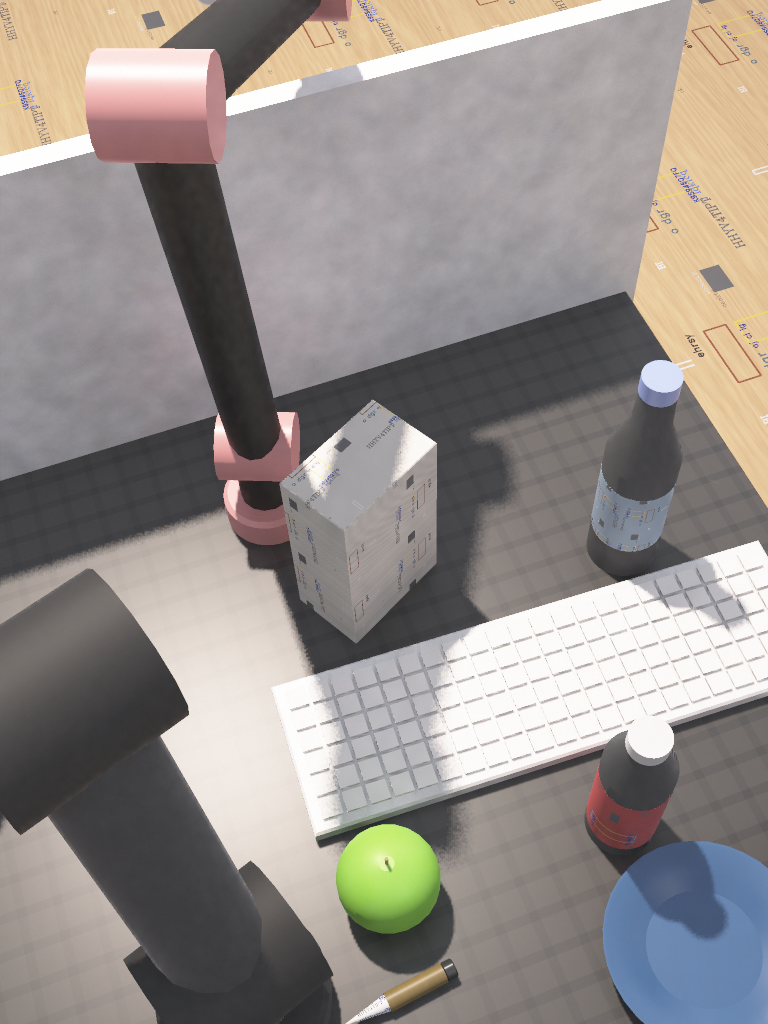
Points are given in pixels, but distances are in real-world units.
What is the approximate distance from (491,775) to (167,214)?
19.29 inches

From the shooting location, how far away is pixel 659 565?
106.6cm

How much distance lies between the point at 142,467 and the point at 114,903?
52.1cm

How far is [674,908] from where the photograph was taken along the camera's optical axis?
0.90m

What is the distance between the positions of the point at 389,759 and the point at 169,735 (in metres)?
0.18

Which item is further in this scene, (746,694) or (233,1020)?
(746,694)

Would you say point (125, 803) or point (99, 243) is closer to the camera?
point (125, 803)

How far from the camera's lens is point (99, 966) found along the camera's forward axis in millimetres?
896

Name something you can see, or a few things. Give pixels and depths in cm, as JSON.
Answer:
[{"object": "bottle", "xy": [632, 787], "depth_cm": 82.9}, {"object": "box", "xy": [363, 519], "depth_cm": 90.1}]

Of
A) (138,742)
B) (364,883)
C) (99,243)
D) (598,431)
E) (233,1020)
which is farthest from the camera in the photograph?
(598,431)

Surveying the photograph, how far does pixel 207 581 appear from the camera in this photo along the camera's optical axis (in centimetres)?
107.1

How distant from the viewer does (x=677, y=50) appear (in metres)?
1.01

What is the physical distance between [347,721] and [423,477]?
203 millimetres

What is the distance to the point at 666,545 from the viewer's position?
1076mm

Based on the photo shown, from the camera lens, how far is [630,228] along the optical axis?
3.832 feet

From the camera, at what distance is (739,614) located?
1.02 metres

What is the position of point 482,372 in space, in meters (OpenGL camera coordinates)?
(0.095, 0.134, -1.190)

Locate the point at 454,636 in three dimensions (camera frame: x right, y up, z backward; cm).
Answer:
(5.8, -10.3, -101.8)
